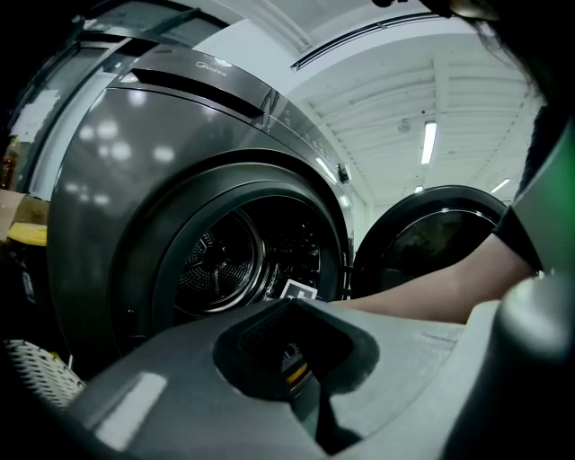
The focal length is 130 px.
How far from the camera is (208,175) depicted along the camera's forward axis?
4.58 inches

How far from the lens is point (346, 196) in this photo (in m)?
0.371

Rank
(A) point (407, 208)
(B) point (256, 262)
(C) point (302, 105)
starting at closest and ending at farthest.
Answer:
(A) point (407, 208)
(B) point (256, 262)
(C) point (302, 105)

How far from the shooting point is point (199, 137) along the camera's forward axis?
0.324ft

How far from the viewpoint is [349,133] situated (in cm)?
205.4

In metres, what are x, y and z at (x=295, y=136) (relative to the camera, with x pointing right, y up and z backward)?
(0.009, 0.157, -0.195)

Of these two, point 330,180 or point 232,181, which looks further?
point 330,180

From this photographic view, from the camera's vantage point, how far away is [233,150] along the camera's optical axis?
0.406ft

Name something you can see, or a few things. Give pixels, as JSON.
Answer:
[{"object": "open door", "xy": [441, 233]}]

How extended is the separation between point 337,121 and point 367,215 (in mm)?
4088

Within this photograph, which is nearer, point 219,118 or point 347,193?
point 219,118

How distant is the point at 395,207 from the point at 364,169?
12.221 feet

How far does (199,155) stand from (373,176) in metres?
4.447

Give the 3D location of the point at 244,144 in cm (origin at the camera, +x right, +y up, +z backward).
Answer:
(-5.0, 9.8, -13.3)

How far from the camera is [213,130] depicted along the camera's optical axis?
0.352 feet

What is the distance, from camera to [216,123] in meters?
0.108

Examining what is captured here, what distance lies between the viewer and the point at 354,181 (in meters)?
3.442

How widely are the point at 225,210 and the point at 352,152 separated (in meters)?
3.332
